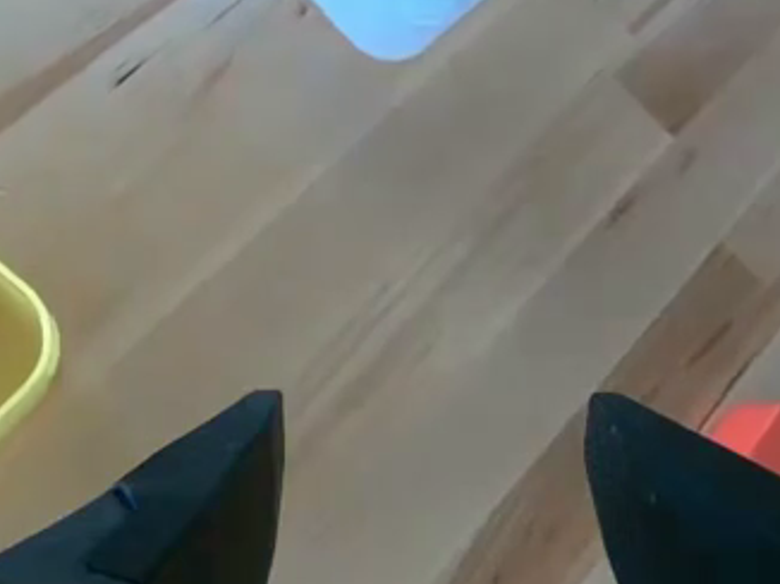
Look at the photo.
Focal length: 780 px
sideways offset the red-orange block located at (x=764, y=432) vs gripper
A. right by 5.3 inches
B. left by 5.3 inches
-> A. right by 5.3 inches
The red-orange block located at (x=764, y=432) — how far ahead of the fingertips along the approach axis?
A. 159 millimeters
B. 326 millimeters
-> A. 159 millimeters
